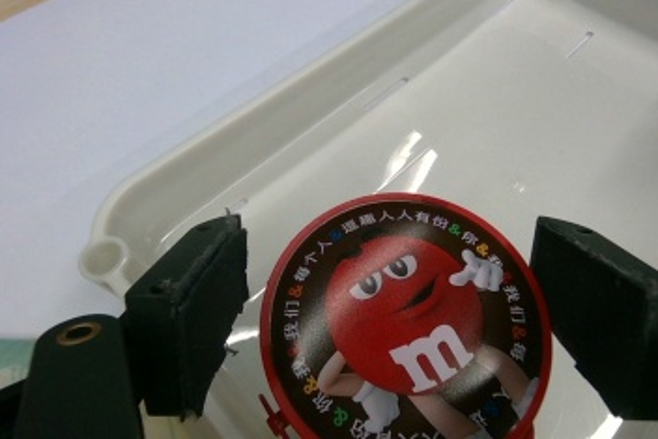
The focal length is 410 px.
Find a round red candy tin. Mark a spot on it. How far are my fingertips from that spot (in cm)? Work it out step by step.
Where the fingertips would meet: at (386, 242), depth ≈ 11.4 cm
Round red candy tin: at (404, 322), depth ≈ 7.5 cm
Forward = object depth − fingertip depth = 7.5 − 11.4 = -3.9 cm
Right of the fingertips ≈ 0.0 cm
Down from the fingertips ≈ 1.2 cm
Straight-line distance = √(forward² + right² + down²) = √((-3.9)² + 0.0² + 1.2²) = 4.1 cm
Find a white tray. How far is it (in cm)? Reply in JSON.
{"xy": [528, 105], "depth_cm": 22.7}
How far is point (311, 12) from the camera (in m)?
0.27
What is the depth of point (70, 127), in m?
0.22
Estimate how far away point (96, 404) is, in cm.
5.0
